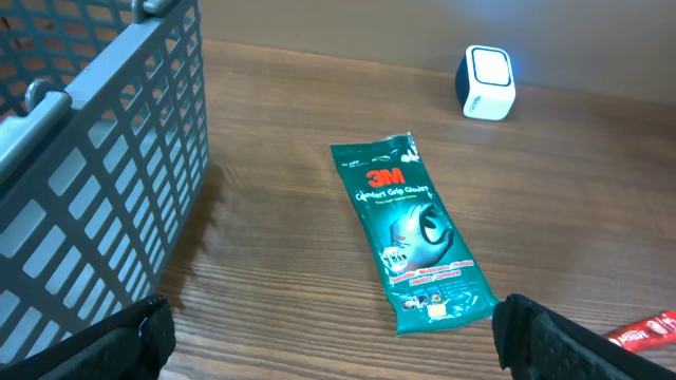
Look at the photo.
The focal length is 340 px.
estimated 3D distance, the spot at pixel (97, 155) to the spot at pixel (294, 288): 25.3 cm
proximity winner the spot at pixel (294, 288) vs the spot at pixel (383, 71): the spot at pixel (294, 288)
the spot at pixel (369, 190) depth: 48.3 cm
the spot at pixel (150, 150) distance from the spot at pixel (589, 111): 82.3 cm
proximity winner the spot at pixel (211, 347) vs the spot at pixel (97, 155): the spot at pixel (97, 155)
